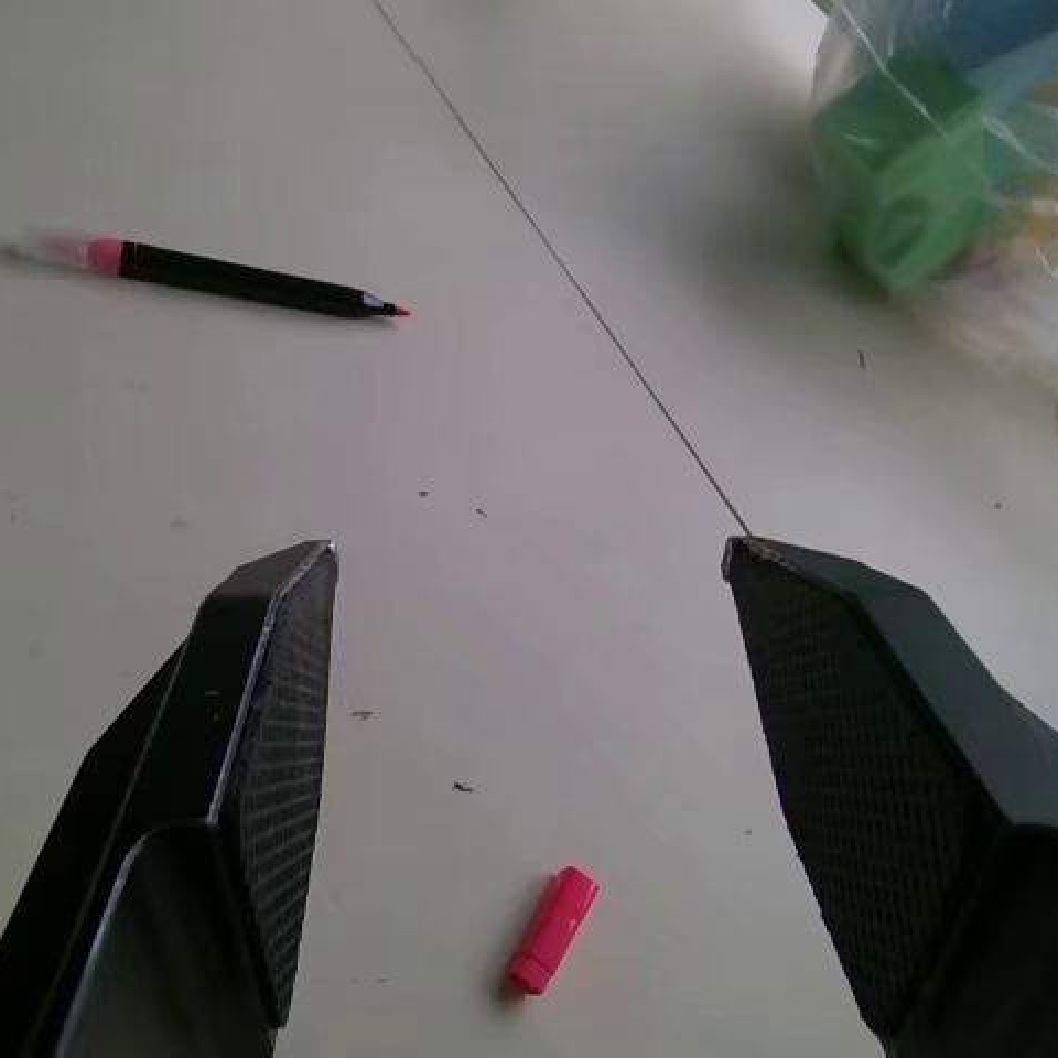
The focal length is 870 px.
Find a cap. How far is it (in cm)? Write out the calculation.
Location: (549, 929)
Endpoints: (520, 993), (581, 871)
Size in the image = sqrt((581 - 520)**2 + (993 - 871)**2) = 136 px
Physical size ~ 3.2 cm
Depth = focal length * physical size / size in the image = 870 * 3.2 / 136 = 20.5 cm
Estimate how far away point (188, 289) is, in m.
0.312
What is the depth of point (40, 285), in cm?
29.5
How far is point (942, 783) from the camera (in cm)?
6.1
